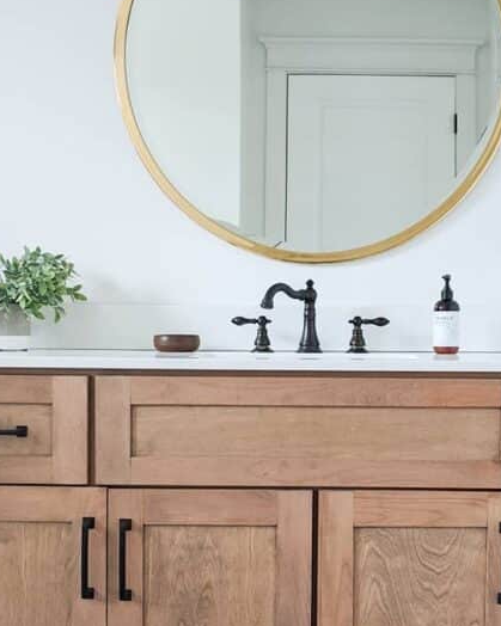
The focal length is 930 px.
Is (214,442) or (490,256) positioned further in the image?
(490,256)

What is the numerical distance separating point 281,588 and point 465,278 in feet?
3.06

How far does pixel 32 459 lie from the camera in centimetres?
183

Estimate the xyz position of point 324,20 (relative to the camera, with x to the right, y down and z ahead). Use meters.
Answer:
(0.18, -0.72, 2.30)

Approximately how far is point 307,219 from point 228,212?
20 centimetres

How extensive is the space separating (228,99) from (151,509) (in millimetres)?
1051

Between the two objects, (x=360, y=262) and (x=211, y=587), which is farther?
(x=360, y=262)

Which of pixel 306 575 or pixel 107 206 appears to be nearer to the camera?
pixel 306 575

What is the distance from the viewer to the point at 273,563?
178 cm

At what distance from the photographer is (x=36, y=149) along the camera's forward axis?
237 centimetres

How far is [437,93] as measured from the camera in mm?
2289

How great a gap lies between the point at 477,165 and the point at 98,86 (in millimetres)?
959

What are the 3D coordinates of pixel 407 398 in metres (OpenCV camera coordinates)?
(0.30, 0.16, 1.76)

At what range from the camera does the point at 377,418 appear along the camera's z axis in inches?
69.6

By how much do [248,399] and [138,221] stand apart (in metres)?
0.74

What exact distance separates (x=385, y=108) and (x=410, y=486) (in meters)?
1.00

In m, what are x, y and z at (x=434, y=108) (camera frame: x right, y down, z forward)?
(0.46, -0.51, 2.29)

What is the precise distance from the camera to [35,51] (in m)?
2.38

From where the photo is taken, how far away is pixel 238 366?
1.77 meters

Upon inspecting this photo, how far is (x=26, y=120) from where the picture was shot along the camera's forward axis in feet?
7.79

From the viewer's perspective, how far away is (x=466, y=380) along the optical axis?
1.76m
